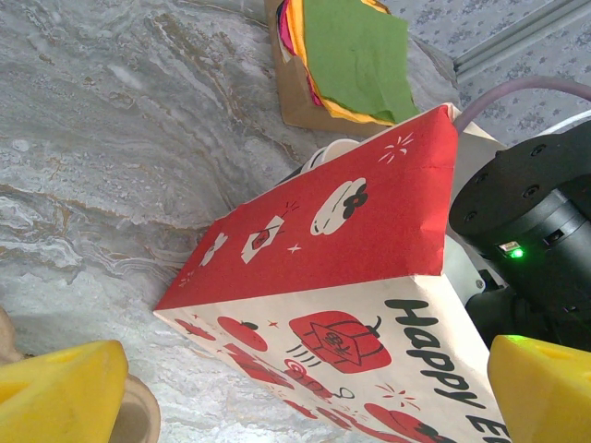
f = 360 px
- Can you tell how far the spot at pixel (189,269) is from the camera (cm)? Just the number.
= 31.4
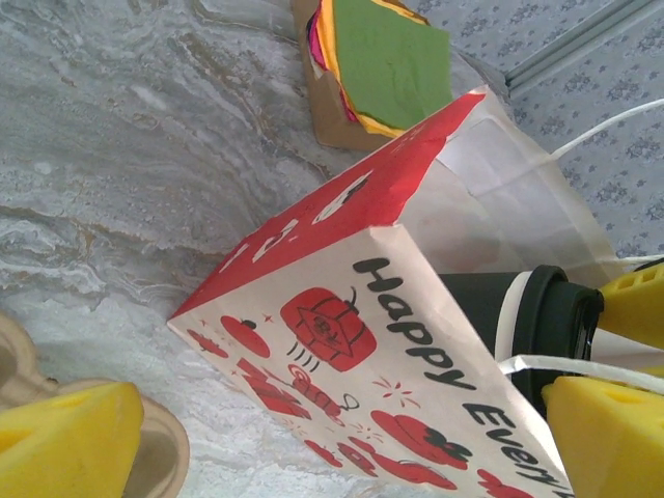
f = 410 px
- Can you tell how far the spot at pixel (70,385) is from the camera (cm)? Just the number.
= 24.4
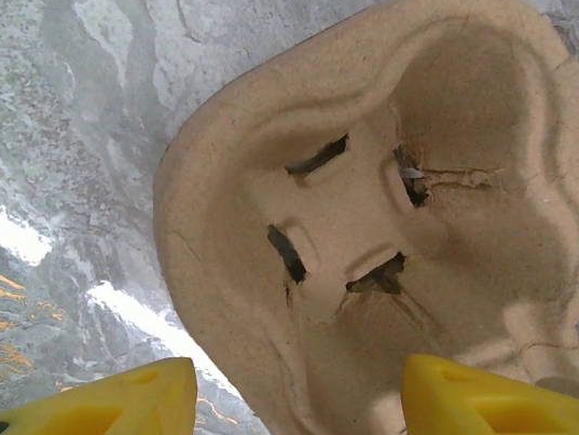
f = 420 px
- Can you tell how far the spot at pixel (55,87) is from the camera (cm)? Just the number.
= 12.2
